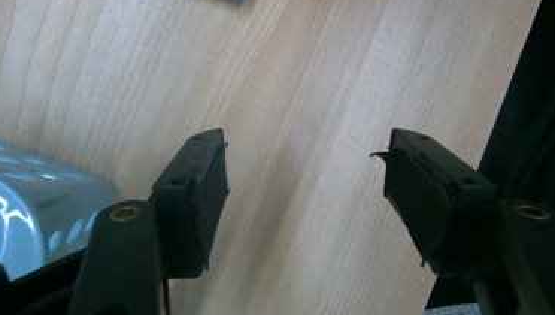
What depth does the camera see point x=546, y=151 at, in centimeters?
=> Approximately 23.4 cm.
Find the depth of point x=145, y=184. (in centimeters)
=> Approximately 15.5 cm.
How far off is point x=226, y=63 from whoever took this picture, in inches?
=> Approximately 6.3 in.
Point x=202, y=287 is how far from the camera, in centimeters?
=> Approximately 15.8 cm.
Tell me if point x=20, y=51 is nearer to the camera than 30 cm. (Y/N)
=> Y.
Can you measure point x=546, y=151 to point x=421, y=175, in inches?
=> Approximately 8.6 in.
